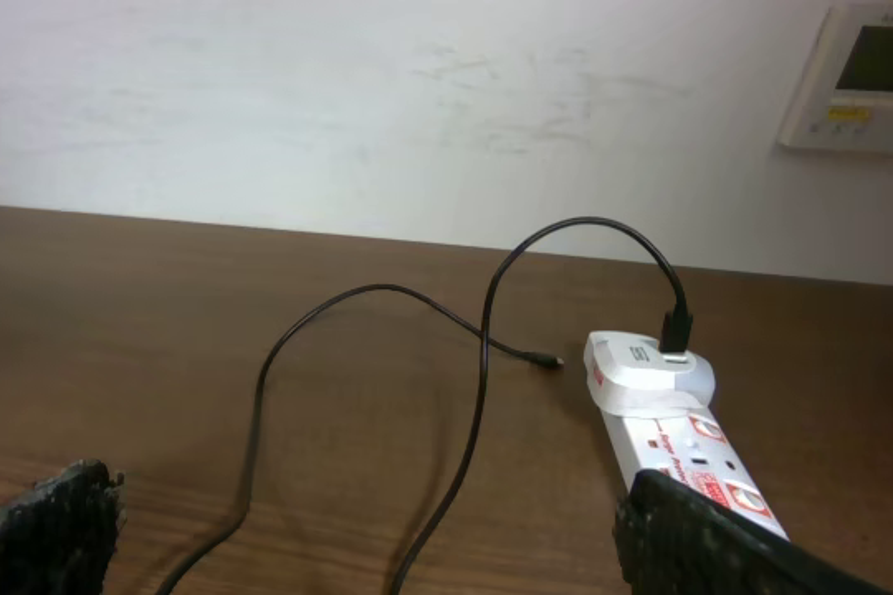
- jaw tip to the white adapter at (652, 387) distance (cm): 29.2
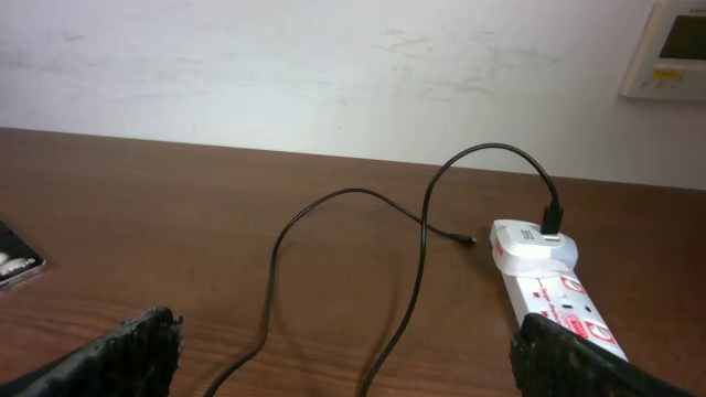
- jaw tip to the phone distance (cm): 41.2
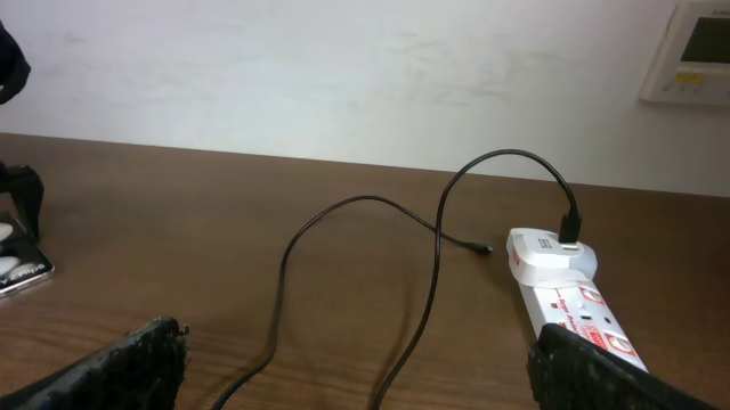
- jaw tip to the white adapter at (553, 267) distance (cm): 29.2
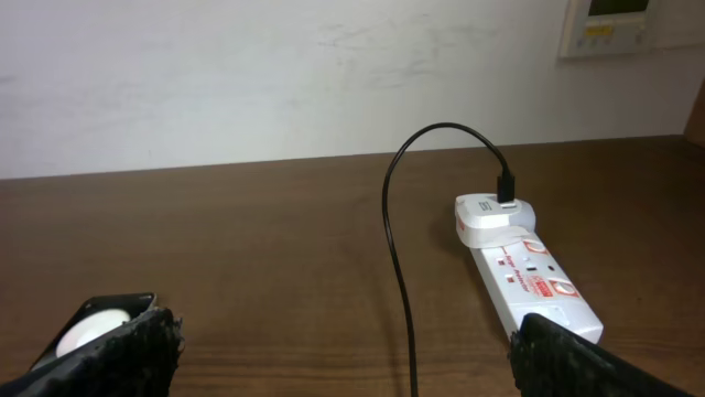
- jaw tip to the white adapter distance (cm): 25.4
